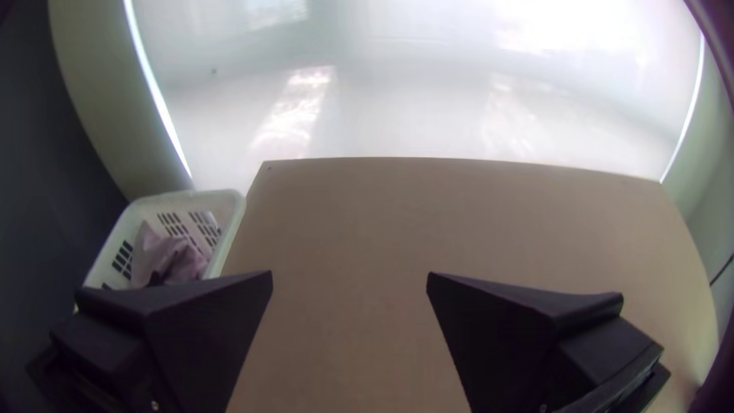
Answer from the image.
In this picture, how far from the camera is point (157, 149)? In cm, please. 68.9 cm
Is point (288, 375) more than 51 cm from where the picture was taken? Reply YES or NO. NO
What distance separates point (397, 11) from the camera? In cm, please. 39.6 cm
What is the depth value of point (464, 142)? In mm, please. 584 mm
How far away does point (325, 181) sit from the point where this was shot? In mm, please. 462 mm
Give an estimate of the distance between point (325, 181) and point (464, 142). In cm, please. 36.4 cm
